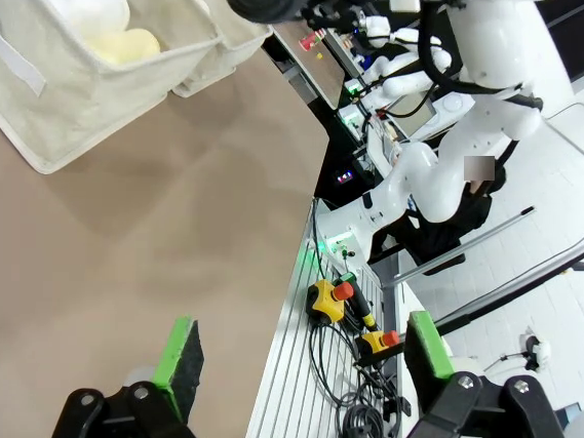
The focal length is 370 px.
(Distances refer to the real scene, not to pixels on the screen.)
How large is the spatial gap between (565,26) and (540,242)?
2689mm

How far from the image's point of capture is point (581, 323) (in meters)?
1.675

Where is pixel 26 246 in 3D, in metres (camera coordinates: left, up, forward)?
(0.226, -0.023, 0.259)

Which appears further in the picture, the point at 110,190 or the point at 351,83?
the point at 351,83

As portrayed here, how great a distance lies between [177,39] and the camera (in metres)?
0.481

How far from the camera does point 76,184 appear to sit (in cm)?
33.3

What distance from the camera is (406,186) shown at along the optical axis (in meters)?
0.975

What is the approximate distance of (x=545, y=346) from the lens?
1.088m

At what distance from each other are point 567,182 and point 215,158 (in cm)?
317.4

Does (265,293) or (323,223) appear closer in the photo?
(265,293)

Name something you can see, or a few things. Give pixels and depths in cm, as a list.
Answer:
- brown table [125, 257]: 34.6 cm

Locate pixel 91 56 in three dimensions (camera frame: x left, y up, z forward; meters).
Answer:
(0.150, 0.122, 0.233)

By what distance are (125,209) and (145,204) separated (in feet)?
0.099

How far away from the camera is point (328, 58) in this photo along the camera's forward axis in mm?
2670

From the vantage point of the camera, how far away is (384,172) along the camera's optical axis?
7.322 ft

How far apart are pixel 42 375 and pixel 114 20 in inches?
16.62

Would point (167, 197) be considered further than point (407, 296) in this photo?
No

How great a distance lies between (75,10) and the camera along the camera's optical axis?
0.333m
